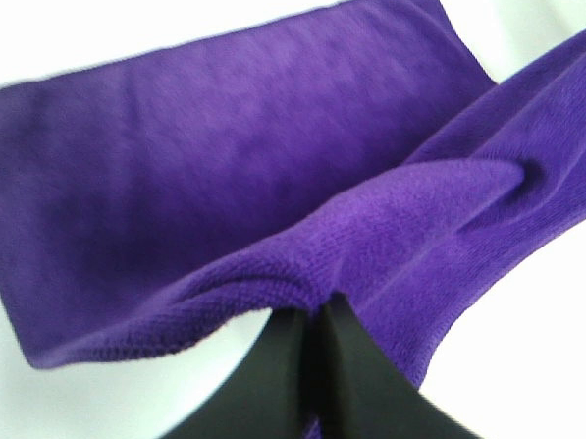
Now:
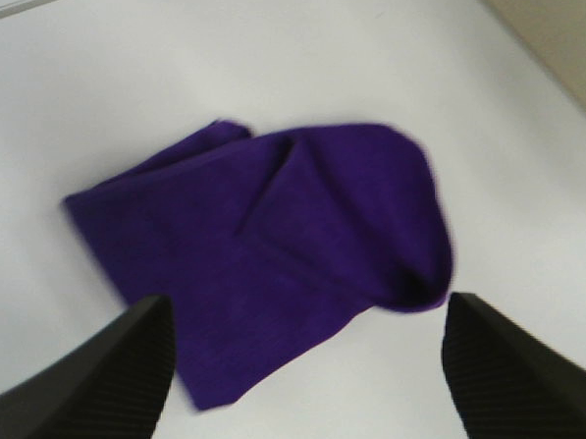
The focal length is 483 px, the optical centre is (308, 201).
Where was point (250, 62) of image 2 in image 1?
out of view
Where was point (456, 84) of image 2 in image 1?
[531, 18]
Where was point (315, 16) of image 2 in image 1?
out of view
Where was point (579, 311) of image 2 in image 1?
out of view
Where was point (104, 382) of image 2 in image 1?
on the gripper
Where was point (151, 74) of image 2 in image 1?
out of view
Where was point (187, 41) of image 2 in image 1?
out of view
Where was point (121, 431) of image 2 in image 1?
on the gripper
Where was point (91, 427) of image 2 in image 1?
on the gripper
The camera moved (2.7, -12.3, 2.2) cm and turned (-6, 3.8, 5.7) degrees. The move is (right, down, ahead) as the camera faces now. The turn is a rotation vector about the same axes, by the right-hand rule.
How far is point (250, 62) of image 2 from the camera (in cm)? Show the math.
Match in image 1: out of view, so can't triangulate
Depth by eye ≈ 30.8 cm
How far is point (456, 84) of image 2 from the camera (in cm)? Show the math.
Match in image 1: (531, 18)
Lens distortion: small
With the camera's turn undone = (531, 18) rotated by (6, -3.8, -5.7) degrees = (481, -57)
Disparity in y = -57 - 84 = -141 px
Pixels from centre = -57 - 201 = -258 px
Depth = (focal length × move down - pixels from centre × move ahead) / disparity = (483 × (-12.3) - (-258) × 2.2) / (-141) = (-5940.9 - (-567.6)) / (-141) = -5373.3 / (-141) = 38.1 cm
